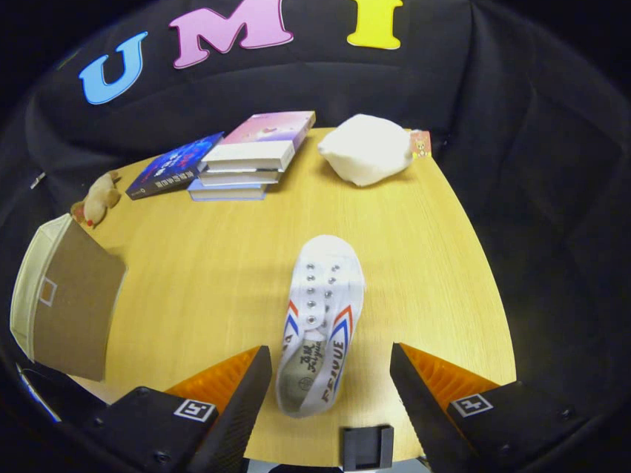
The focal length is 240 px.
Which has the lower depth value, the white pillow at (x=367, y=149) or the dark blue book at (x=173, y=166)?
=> The white pillow.
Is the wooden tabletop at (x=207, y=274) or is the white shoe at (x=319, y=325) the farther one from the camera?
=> The wooden tabletop.
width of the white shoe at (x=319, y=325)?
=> Approx. 6.8 cm.
